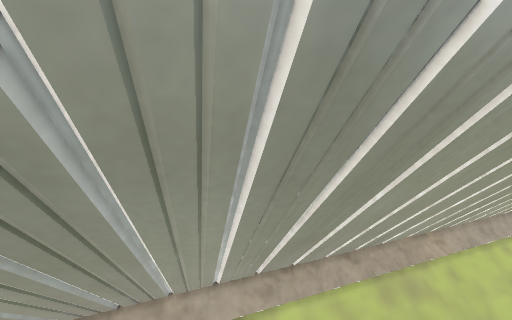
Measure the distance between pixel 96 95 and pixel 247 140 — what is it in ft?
0.676

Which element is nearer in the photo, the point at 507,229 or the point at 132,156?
the point at 132,156

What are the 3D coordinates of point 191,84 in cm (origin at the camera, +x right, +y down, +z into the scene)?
(-7.1, -8.3, 24.5)

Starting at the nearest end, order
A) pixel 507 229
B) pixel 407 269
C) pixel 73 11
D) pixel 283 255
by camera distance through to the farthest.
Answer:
pixel 73 11
pixel 283 255
pixel 407 269
pixel 507 229

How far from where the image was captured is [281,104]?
301mm

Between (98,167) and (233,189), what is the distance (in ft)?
0.761

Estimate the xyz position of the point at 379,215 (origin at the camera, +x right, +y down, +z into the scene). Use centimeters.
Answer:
(51.8, 23.3, 93.3)

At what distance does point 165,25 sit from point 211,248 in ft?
2.193

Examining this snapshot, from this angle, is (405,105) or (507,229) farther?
(507,229)

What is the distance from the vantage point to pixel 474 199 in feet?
3.821

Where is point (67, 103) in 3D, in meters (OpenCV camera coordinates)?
(-0.193, -0.058, 0.227)

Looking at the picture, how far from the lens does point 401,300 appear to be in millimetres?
1455

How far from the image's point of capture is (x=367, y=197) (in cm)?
70.4

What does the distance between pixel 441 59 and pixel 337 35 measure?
0.632 feet

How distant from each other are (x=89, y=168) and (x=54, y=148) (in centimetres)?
6.3

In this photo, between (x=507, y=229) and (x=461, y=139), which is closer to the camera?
(x=461, y=139)

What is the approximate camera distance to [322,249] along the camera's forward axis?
1232 millimetres

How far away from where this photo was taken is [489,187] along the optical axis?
1027mm

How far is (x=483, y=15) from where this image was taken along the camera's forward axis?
273mm

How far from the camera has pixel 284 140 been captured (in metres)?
0.365

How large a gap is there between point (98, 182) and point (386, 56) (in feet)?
1.496

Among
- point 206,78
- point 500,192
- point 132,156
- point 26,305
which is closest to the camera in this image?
point 206,78

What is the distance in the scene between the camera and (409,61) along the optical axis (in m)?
0.297
